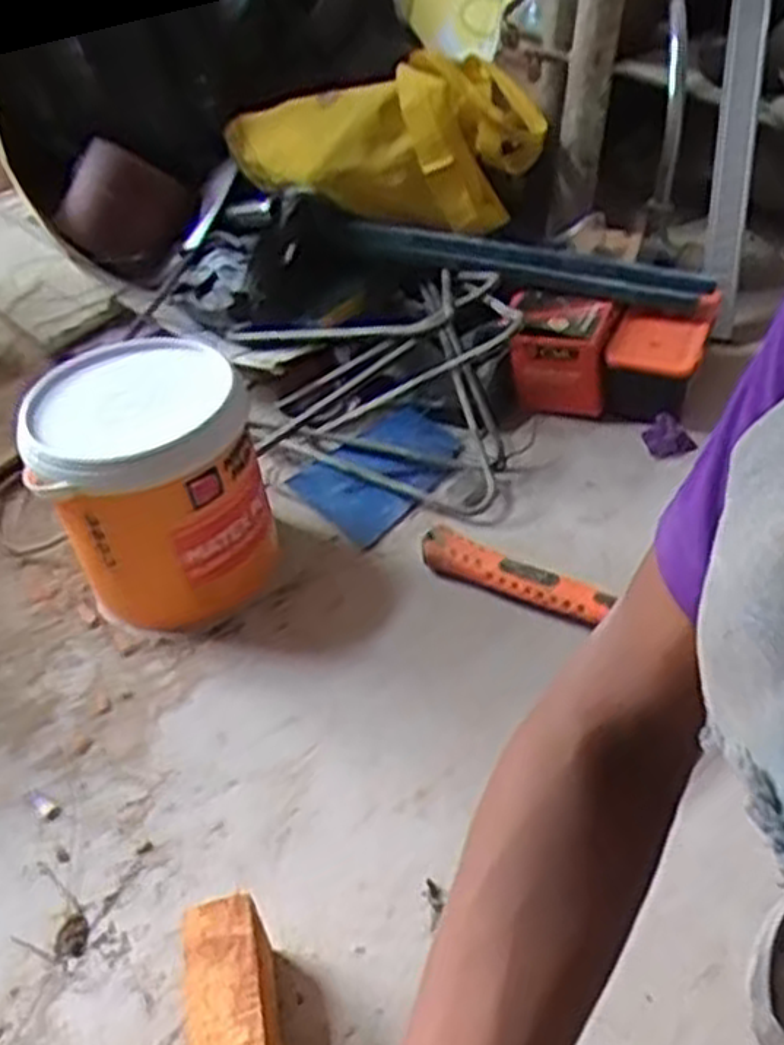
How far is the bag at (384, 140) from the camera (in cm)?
96.9
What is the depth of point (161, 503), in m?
0.703
